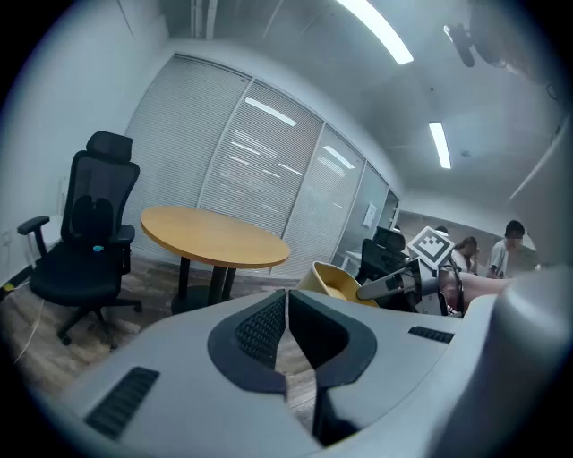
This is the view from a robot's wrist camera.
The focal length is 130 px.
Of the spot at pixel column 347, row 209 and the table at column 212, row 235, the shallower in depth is the table at column 212, row 235.
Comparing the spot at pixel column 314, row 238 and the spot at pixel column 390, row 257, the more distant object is the spot at pixel column 314, row 238.
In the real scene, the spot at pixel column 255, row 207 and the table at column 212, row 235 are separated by 1.10 metres, point to point.
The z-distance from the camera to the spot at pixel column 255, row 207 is 1.80 metres.
